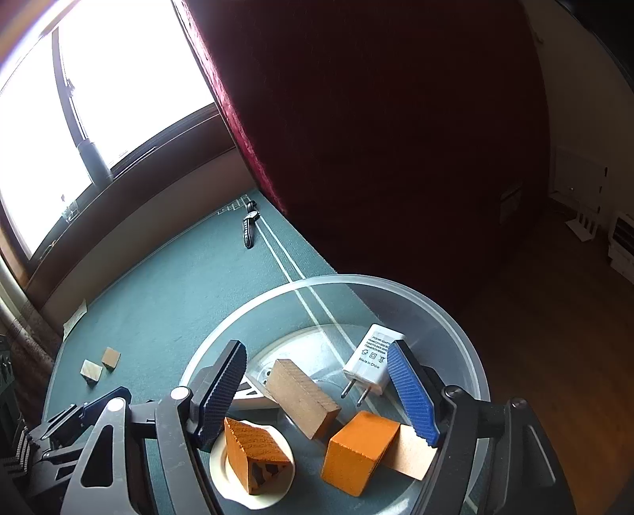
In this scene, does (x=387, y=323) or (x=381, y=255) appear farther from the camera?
(x=381, y=255)

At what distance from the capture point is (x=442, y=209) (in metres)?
0.58

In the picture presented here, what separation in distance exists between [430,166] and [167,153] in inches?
26.31

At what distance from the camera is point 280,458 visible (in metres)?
0.11

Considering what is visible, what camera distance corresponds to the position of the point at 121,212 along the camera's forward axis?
497 millimetres

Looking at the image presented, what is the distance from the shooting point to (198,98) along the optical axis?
540mm

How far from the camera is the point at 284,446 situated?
0.12m

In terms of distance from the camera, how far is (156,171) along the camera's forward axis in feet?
1.63

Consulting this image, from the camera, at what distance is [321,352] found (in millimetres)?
194

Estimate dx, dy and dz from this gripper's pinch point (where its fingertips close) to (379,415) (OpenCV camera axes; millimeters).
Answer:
(39, 55, 13)

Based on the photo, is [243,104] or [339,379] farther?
[243,104]

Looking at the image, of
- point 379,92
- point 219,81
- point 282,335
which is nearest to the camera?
point 282,335

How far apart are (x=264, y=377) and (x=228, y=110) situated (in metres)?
0.45

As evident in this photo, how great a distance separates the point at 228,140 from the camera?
53.8 cm

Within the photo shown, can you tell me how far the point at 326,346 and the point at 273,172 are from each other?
327 mm

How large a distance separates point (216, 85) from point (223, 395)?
51.9 cm

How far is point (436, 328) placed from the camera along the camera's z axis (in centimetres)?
14.7

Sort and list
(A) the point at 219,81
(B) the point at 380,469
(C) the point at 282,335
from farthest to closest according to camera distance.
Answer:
1. (A) the point at 219,81
2. (C) the point at 282,335
3. (B) the point at 380,469

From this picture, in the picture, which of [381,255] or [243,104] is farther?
[381,255]

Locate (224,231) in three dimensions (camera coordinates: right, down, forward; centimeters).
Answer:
(-18.4, -9.2, 44.4)

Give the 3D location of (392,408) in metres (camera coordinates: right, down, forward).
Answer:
(0.049, 0.087, 0.143)

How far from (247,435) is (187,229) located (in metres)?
0.57

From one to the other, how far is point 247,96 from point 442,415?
1.483 feet

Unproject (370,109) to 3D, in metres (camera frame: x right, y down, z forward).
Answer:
(0.100, -0.329, 0.383)

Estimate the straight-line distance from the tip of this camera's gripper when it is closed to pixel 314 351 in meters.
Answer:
0.07

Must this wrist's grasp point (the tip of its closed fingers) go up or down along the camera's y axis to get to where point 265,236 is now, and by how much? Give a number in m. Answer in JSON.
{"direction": "up", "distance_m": 0.103}

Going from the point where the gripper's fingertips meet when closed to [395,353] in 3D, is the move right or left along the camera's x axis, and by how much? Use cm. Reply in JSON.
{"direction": "right", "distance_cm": 3.4}
